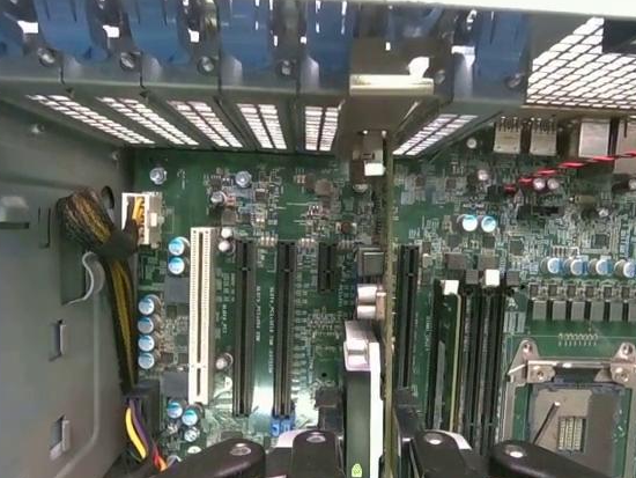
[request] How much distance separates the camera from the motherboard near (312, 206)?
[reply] 23.2 centimetres
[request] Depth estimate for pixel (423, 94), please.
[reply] 11.9 centimetres
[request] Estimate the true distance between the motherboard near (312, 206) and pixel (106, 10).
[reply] 13.4 centimetres
